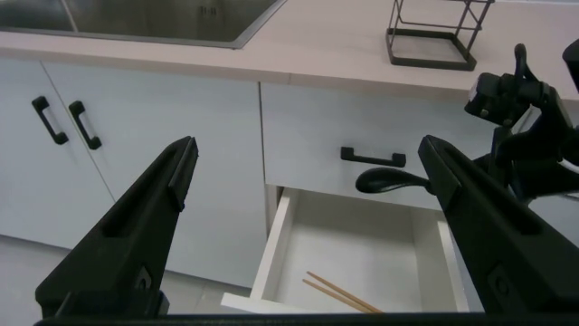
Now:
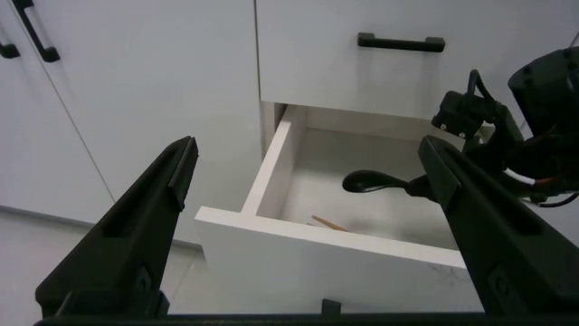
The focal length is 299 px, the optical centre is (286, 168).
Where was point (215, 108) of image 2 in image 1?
[228, 187]
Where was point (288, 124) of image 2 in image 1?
[287, 200]
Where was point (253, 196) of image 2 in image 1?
[260, 273]
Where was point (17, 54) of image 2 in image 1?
[66, 140]
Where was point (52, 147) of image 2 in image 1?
[87, 203]
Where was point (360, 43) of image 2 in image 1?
[342, 156]
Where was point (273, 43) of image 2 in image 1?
[275, 149]
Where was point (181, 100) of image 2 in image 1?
[200, 179]
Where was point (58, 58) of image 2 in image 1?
[100, 144]
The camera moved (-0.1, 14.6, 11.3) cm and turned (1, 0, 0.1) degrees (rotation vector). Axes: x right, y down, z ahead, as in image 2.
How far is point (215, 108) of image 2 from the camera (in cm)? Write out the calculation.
Same point in image 1: (228, 187)
Lens distortion: small
Without the rotation = (228, 187) rotated by (-1, 0, -0.1) degrees = (228, 192)
Shift in y = 192 − 108 = 84 px
Pixels from centre = 192 − 168 = 24 px
Depth = (focal length × move down − pixels from centre × move ahead) ÷ shift = (299 × 14.6 − 24 × 11.3) ÷ 84 = (4365.4 − 271.2) ÷ 84 = 4094.2 ÷ 84 = 48.7 cm
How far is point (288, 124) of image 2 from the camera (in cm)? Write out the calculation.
Same point in image 1: (287, 200)
Lens distortion: small
Without the rotation = (287, 200) rotated by (-1, 0, -0.1) degrees = (287, 205)
Shift in y = 205 − 124 = 81 px
Pixels from centre = 205 − 168 = 37 px
Depth = (focal length × move down − pixels from centre × move ahead) ÷ shift = (299 × 14.6 − 37 × 11.3) ÷ 81 = (4365.4 − 418.1) ÷ 81 = 3947.3 ÷ 81 = 48.7 cm
